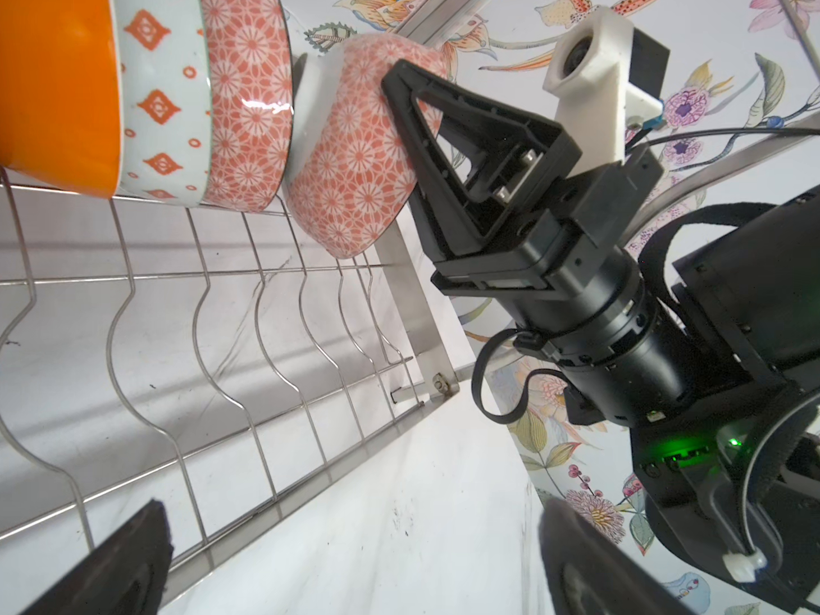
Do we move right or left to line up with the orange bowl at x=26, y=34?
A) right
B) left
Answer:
B) left
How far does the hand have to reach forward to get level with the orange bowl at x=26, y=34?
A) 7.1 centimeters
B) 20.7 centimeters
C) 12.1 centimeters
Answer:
A) 7.1 centimeters
